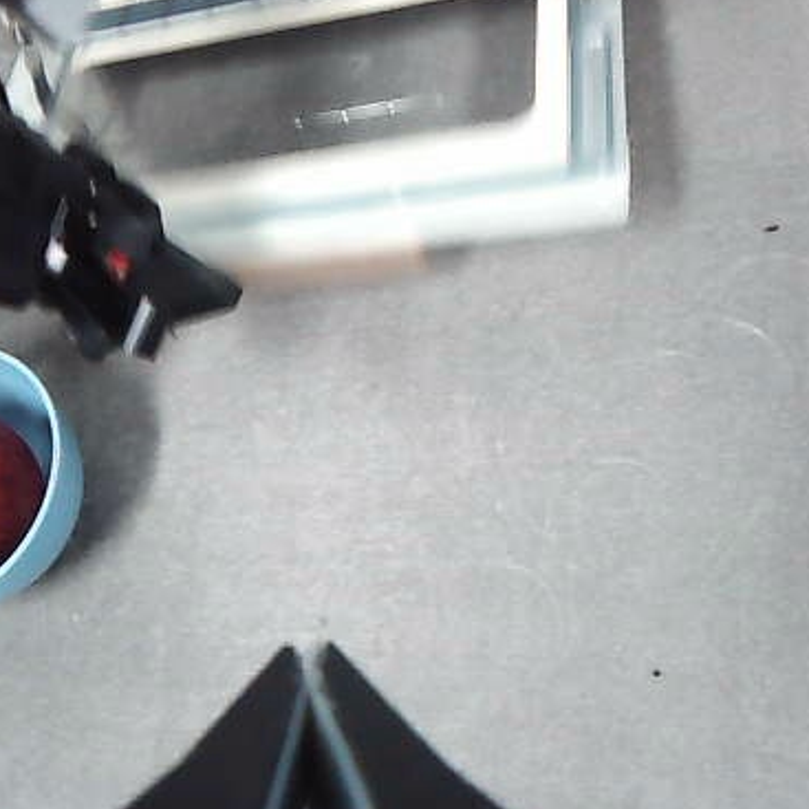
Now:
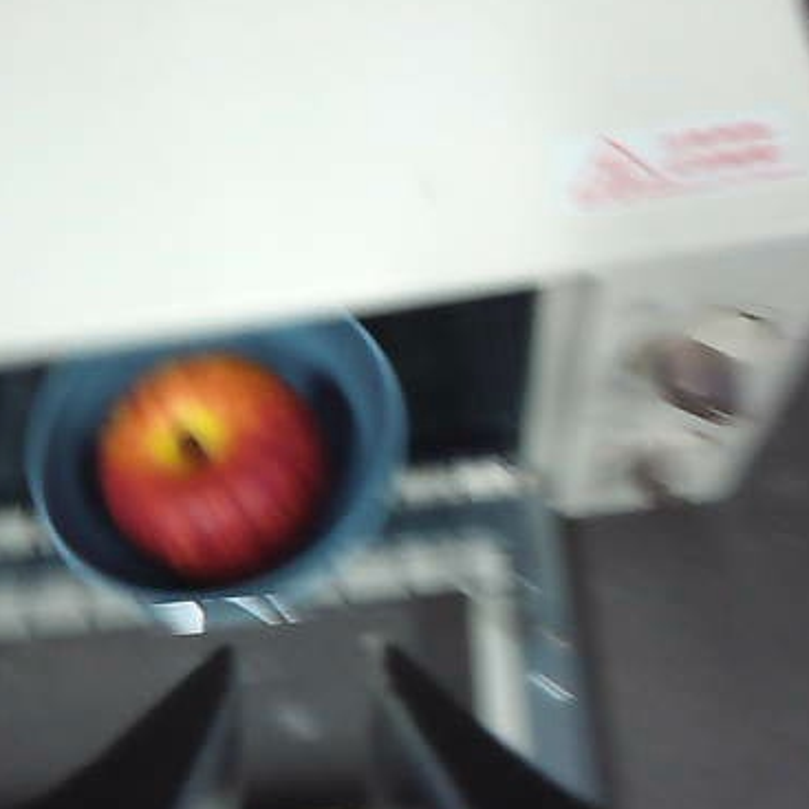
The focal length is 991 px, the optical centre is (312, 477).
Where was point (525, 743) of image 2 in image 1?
[565, 125]
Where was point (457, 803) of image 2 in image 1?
on the gripper
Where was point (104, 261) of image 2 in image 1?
out of view
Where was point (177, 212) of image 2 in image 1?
out of view
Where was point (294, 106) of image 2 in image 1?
out of view
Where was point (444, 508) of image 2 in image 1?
out of view
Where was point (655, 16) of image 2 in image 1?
out of view
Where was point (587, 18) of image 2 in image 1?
out of view
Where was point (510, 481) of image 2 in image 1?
out of view
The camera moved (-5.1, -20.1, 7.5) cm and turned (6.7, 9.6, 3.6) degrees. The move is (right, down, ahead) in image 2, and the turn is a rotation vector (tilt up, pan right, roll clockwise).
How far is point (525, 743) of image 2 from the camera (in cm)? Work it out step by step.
In image 1: (565, 125)
Lens distortion: small
Without the rotation = (565, 125) rotated by (-6.7, -9.6, -3.6) degrees = (371, 249)
Shift in y = 249 - 743 = -494 px
Pixels from centre = 249 - 477 = -228 px
Depth = (focal length * move down - pixels from centre * move ahead) / shift = (991 * (-20.1) - (-228) * 7.5) / (-494) = (-19919.1 - (-1710)) / (-494) = -18209.1 / (-494) = 36.9 cm
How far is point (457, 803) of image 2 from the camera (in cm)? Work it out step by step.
In image 1: it moves with the camera, so can't triangulate
Estimated depth ~ 8.9 cm
